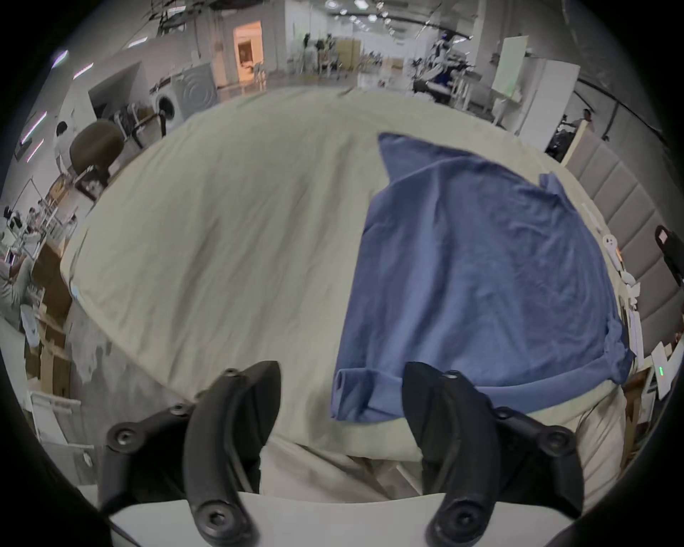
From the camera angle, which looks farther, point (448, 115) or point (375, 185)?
point (448, 115)

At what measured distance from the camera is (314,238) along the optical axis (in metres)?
0.205

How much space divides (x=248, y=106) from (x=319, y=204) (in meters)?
0.664

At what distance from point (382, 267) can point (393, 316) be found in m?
0.048

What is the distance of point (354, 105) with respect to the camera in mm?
473

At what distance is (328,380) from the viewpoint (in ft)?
0.472

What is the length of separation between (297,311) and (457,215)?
22.8 centimetres

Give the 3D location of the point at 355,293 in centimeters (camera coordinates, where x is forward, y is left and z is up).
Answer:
(17.6, -1.1, -1.7)

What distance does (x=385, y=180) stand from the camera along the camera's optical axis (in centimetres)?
26.0

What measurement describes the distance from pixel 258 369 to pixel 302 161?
29.6 cm

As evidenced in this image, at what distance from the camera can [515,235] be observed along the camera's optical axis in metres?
0.228

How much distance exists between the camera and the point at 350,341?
6.08 inches

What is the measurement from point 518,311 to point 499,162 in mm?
431

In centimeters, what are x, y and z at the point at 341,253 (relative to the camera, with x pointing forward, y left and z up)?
(19.7, 0.1, 2.0)

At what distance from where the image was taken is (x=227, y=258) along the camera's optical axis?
19.0cm

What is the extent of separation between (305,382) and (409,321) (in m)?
0.098

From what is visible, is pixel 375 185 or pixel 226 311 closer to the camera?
pixel 226 311

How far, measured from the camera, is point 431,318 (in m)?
0.164

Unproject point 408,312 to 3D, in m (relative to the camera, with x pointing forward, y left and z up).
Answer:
(0.166, -0.056, -0.032)

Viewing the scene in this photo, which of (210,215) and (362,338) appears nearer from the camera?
(362,338)

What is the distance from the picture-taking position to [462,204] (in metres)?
0.244

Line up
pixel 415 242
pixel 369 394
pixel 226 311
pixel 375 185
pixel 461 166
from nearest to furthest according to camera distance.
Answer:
pixel 369 394
pixel 226 311
pixel 415 242
pixel 375 185
pixel 461 166

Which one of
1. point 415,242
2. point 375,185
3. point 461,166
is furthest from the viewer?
point 461,166
